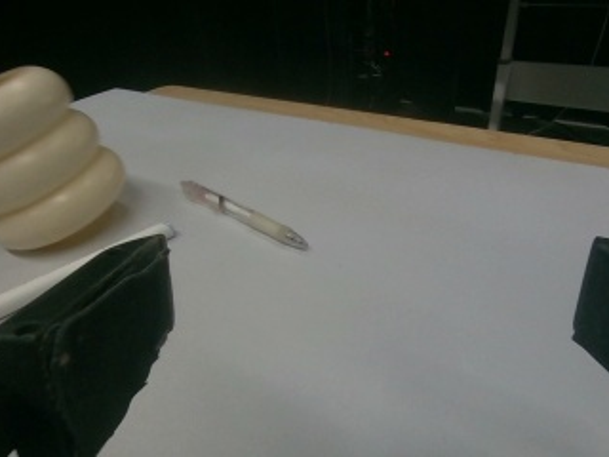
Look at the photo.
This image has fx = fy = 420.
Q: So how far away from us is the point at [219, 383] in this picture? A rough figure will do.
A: It's 20 cm away.
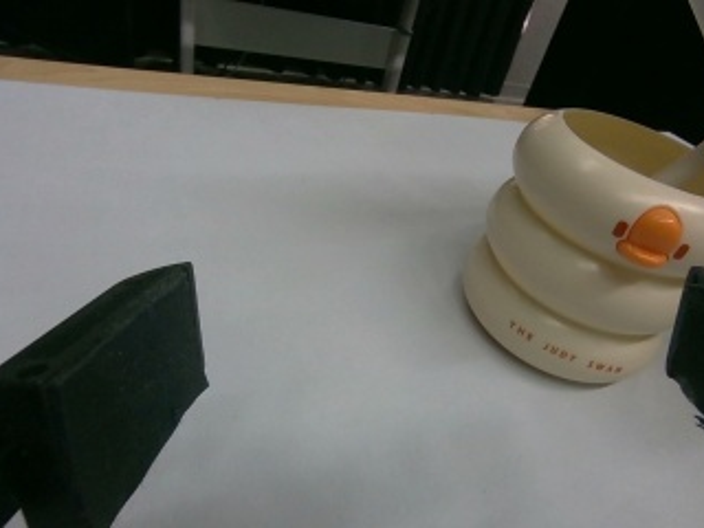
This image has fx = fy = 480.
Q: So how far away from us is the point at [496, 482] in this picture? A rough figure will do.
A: It's 17 cm away.
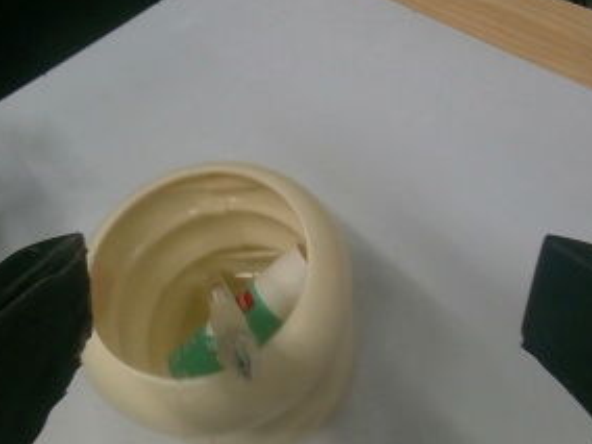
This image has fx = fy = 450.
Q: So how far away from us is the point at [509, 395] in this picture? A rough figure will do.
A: It's 21 cm away.
